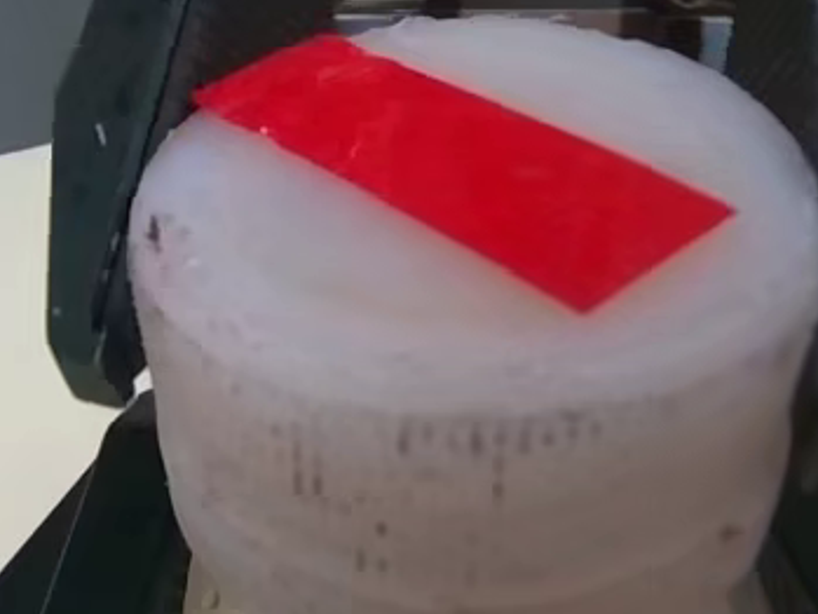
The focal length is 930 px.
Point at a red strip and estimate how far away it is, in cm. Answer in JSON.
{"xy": [568, 214], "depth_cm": 5.6}
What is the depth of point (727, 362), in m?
0.05
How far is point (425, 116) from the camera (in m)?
0.06
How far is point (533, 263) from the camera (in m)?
0.05
